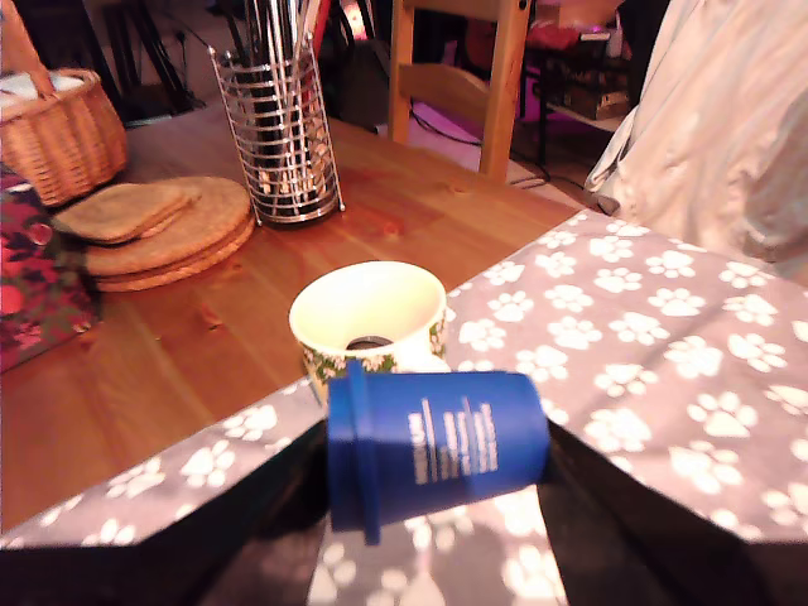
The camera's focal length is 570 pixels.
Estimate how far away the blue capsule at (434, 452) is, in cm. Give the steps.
True size ≈ 4.2 cm
Edges: (328, 452), (548, 452)
Size in the image = 548 - 328 = 220 px
Distance = focal length × true size / size in the image = 570 × 4.2 / 220 = 10.9 cm
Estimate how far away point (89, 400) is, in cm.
38.5
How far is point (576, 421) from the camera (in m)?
0.318
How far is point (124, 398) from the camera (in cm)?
38.2
